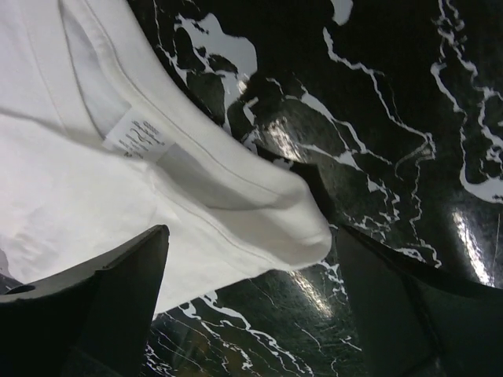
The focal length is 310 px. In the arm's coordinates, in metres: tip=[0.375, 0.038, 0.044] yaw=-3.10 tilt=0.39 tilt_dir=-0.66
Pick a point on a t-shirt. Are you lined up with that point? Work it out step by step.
T-shirt: pixel (111, 156)
Going straight down, the gripper lands at: (268, 194)
Error right in the picture ~ -0.098 m
Error up in the picture ~ 0.012 m
Picture right, in the arm's axes = (cos(yaw), sin(yaw)) = (cos(-3.10), sin(-3.10)) = (-0.999, -0.042)
Picture up, in the arm's axes = (-sin(yaw), cos(yaw)) = (0.042, -0.999)
Move = error right * picture right + error up * picture up = -0.098 * (-0.999, -0.042) + 0.012 * (0.042, -0.999) = (0.098, -0.008) m
Target = tip + move = (0.375, 0.038) + (0.098, -0.008) = (0.473, 0.030) m
Length of the move = sqrt(0.098**2 + (-0.008)**2) = 0.098 m
Lined up (within 0.02 m)? 0.098 >= 0.02, so no
